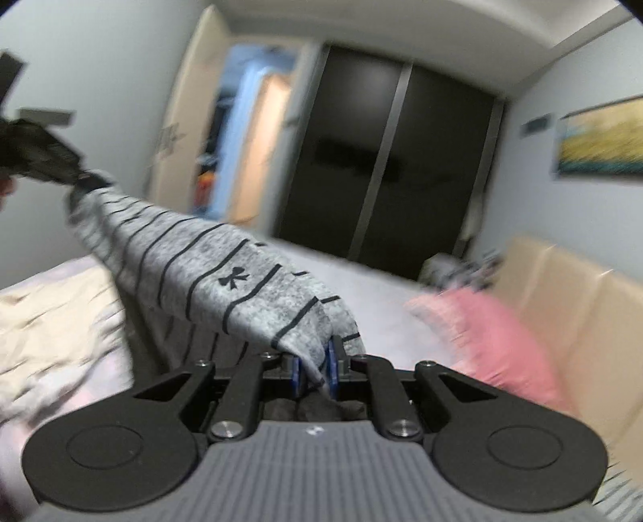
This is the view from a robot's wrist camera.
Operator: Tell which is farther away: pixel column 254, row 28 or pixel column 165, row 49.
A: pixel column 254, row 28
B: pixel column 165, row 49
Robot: A
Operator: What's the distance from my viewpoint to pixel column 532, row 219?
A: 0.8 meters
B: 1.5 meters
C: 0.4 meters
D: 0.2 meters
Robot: B
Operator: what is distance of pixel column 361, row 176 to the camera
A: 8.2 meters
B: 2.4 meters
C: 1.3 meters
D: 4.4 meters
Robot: B
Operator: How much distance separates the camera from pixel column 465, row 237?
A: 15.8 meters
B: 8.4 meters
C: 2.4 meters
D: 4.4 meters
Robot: C
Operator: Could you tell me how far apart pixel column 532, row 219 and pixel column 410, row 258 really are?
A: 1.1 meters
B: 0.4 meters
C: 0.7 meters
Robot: A
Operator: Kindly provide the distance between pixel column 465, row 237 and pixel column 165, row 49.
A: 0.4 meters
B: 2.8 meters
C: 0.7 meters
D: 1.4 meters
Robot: B
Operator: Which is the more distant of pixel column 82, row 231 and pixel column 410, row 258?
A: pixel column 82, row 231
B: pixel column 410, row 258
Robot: B
